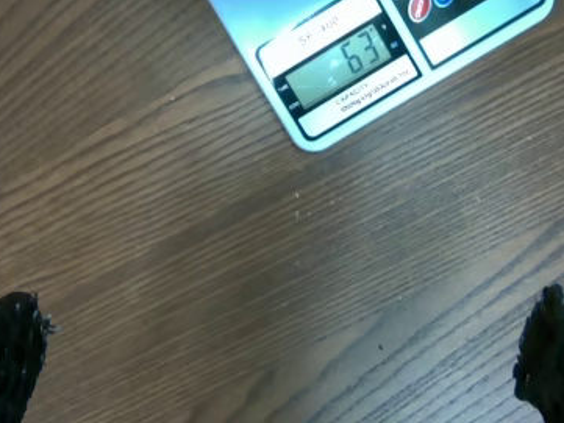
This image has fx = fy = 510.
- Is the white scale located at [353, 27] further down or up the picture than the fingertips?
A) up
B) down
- A
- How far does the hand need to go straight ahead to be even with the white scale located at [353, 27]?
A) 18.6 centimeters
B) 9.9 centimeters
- A
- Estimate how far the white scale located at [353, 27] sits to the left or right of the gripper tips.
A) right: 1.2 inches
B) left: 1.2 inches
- A
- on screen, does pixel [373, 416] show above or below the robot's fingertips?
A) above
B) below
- B
